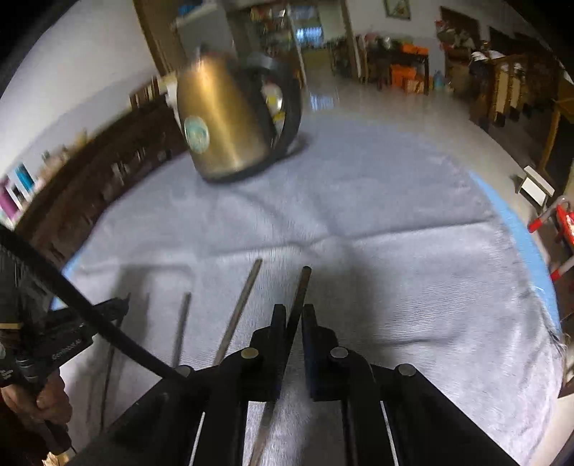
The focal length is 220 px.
Give a pixel on the cloth, and its distance along the optical axis in cm.
=> 395,251, 20 cm
How far back from the lens is the spot at 212,334? Roughly is fine.
=> around 18 cm
Give a pixel on a brass-coloured electric kettle, and its distance along the optical axis in cm.
=> 222,133, 26 cm
How far away does the spot at 329,357 sit from the point where this was shot? Roughly is fine.
=> around 8 cm
